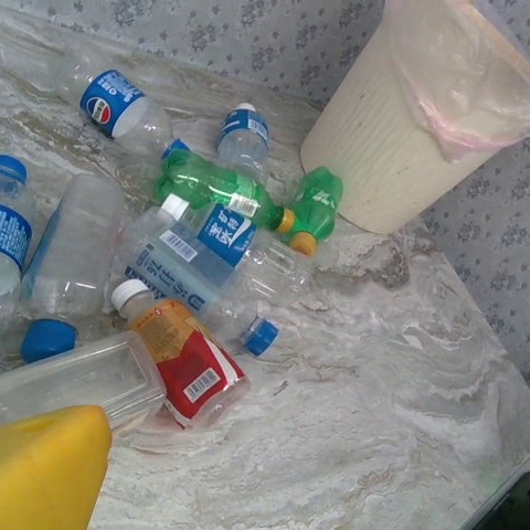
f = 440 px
Seen from the camera, does reaching the blue cap @ (x=49, y=337) from its left put the hand between the white cap @ (x=129, y=287) and the blue cap @ (x=49, y=337)?
A. no
B. yes
A. no
If someone meant to list the blue cap @ (x=49, y=337) and the white cap @ (x=129, y=287) from right to left but mistakenly went left to right, which would they name first, the white cap @ (x=129, y=287) or the blue cap @ (x=49, y=337)?
A. the blue cap
B. the white cap
A. the blue cap
